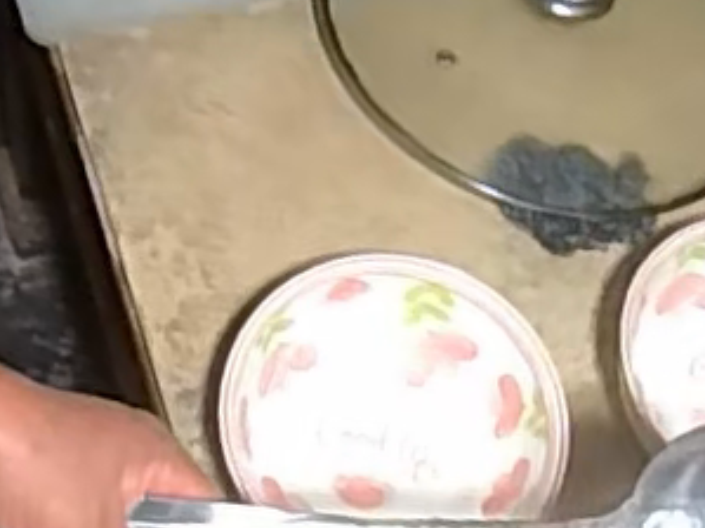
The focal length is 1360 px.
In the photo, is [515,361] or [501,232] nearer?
[515,361]

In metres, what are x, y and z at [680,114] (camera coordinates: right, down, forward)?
(0.201, -0.093, 0.862)

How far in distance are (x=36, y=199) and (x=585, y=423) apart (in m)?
0.90

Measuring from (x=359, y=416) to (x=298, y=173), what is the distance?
0.15 metres

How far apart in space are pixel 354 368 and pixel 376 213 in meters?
0.10

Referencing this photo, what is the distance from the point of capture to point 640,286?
2.547 feet

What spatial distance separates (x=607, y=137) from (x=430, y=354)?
0.20 meters

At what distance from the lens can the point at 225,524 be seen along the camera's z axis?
52.0 centimetres

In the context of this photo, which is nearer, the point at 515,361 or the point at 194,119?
the point at 515,361

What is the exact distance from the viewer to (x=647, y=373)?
779 millimetres

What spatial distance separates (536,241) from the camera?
811 millimetres

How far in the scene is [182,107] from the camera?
81.4cm

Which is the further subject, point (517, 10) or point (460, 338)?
point (517, 10)

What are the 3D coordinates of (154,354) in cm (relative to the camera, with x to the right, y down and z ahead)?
(-10.9, 5.0, 74.6)

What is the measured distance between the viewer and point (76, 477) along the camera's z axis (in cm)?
49.0

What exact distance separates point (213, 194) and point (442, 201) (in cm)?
13.5

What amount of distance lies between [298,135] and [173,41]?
0.324 feet

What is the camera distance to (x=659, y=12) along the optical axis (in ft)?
2.88

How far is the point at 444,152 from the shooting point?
0.82m

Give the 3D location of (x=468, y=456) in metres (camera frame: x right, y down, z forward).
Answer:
(0.061, 0.103, 0.742)

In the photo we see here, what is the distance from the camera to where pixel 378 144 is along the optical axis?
81.9 centimetres
